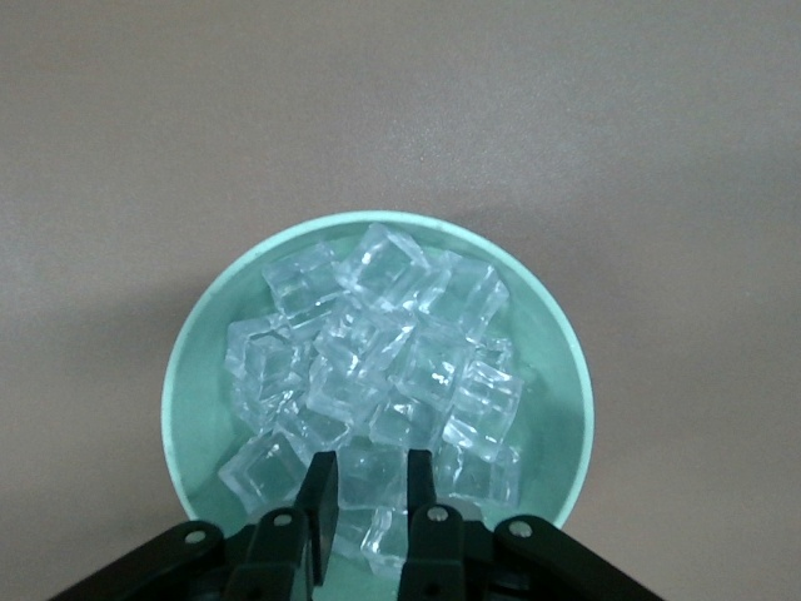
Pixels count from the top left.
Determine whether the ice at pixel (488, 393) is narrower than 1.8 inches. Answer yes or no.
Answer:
Yes.
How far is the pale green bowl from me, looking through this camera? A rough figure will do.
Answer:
7 inches.
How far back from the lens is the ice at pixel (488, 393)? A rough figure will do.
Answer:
7 inches.
